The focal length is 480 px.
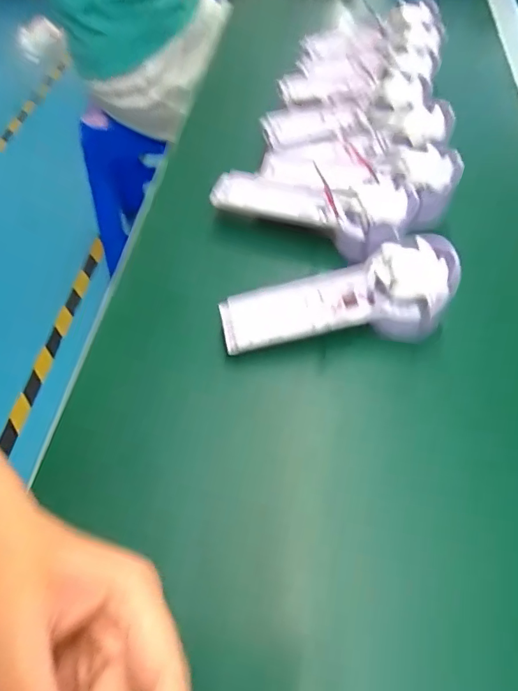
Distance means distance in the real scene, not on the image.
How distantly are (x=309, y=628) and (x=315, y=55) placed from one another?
0.647 metres

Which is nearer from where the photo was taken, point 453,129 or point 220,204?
point 220,204

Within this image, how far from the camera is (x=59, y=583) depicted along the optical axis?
20.4 centimetres

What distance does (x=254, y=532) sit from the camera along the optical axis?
0.514 m

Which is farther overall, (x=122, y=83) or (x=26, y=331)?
(x=26, y=331)

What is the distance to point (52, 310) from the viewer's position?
1605mm

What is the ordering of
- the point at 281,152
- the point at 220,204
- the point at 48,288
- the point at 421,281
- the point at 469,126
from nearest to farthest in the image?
the point at 421,281
the point at 220,204
the point at 281,152
the point at 469,126
the point at 48,288

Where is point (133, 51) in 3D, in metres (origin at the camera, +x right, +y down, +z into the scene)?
(-0.237, -0.552, 0.901)

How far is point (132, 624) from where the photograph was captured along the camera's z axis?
0.196m

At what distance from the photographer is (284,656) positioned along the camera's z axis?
1.583ft

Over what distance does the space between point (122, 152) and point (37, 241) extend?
2.191 ft

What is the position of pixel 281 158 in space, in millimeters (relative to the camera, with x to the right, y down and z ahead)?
(23, -191, 490)

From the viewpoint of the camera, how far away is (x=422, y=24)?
0.600m

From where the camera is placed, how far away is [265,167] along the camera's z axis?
46.1 cm

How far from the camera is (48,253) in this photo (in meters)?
1.643

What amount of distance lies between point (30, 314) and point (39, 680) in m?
1.623

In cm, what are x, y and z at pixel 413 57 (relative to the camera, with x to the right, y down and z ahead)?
(18.0, -33.4, 55.6)

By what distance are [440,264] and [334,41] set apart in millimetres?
433

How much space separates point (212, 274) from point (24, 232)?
134.3 cm

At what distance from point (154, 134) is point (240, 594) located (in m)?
0.914

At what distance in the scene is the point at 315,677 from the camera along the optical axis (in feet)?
1.533

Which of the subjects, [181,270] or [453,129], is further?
[453,129]

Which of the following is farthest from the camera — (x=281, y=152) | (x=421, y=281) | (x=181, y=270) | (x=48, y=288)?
(x=48, y=288)
